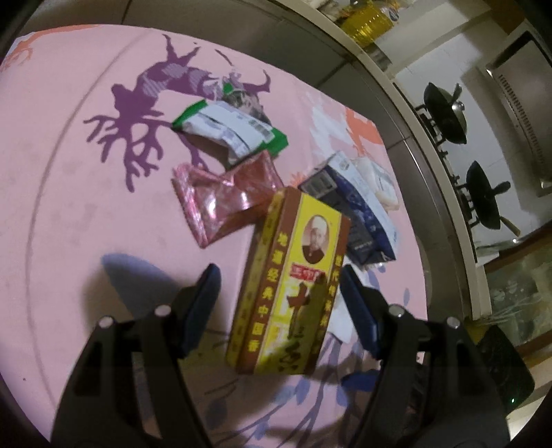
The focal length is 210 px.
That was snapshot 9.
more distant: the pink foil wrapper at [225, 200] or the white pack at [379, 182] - The white pack.
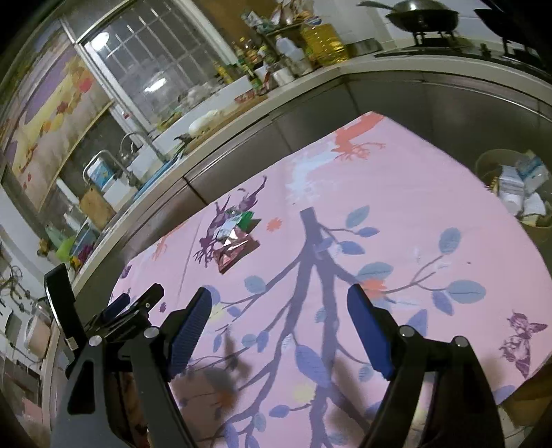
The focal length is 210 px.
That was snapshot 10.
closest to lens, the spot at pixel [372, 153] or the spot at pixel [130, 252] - The spot at pixel [372, 153].
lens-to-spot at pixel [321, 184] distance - 0.38 m.
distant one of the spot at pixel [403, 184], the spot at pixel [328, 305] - The spot at pixel [403, 184].
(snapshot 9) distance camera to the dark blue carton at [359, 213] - 0.18 m.
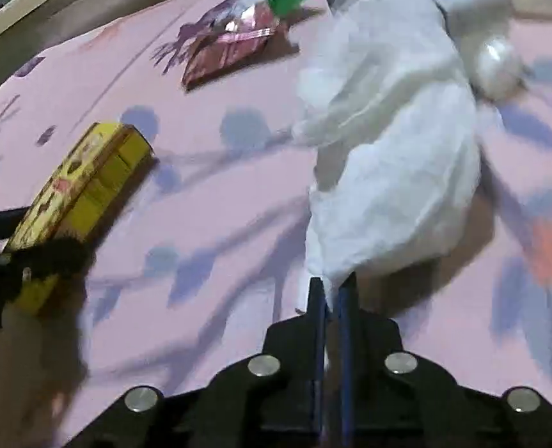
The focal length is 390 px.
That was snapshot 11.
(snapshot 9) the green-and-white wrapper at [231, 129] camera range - 0.14 m.
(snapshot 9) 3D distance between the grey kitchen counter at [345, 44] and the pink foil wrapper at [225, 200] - 0.75 m.
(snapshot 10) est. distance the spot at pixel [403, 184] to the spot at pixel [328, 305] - 0.21 m.
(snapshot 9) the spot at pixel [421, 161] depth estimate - 0.57 m.
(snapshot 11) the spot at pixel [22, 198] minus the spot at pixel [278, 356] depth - 0.19 m.
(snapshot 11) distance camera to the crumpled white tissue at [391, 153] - 0.12 m.
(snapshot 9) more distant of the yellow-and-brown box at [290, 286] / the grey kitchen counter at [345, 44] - The grey kitchen counter.
